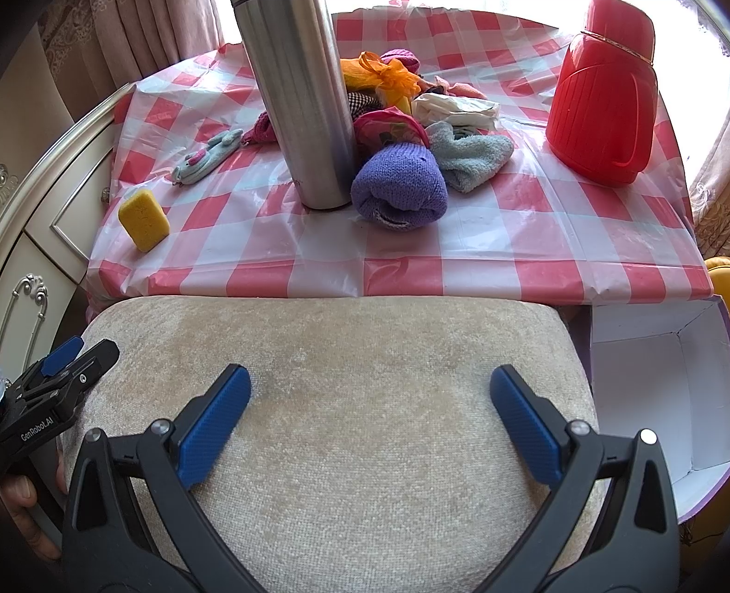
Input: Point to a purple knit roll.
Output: 400,190
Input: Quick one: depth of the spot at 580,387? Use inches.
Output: 4.3 inches
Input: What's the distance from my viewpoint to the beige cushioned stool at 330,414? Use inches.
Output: 4.5 inches
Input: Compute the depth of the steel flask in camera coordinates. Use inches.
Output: 6.2 inches
